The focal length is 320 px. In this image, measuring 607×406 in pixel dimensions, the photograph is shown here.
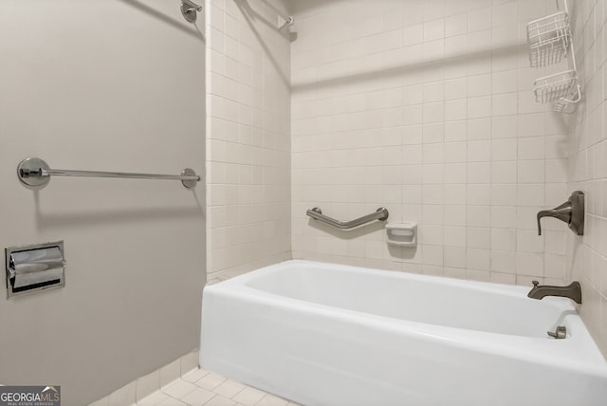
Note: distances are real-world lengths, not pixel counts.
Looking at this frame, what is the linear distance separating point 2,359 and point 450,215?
1.99m

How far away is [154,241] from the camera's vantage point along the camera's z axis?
4.64 ft

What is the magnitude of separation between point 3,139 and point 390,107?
1.81 m

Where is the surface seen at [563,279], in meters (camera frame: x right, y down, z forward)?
(1.28, 0.37, 1.56)

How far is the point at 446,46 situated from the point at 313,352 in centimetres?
175

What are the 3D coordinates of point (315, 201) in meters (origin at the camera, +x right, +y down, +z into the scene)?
(0.08, -0.01, 2.27)

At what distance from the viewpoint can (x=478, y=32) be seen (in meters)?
1.72

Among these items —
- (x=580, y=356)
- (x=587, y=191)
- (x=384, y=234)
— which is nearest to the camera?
(x=580, y=356)

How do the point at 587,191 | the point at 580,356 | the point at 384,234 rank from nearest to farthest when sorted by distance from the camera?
the point at 580,356
the point at 587,191
the point at 384,234

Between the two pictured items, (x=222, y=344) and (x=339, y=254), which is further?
(x=339, y=254)

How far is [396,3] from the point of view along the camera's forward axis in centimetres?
194

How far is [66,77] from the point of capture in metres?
1.12

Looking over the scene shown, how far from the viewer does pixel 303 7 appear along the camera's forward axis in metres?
2.27

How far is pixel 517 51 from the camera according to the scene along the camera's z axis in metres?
1.63

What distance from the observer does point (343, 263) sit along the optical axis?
2168 millimetres

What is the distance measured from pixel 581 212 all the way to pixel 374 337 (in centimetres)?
91

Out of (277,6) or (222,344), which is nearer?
(222,344)

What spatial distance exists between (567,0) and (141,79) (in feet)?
6.22

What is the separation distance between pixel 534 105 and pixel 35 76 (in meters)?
2.10

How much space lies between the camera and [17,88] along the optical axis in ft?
3.28

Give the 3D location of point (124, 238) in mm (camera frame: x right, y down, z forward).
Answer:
(-731, 145, 1302)

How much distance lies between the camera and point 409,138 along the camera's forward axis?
6.30 feet

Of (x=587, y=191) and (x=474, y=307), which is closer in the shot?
(x=587, y=191)
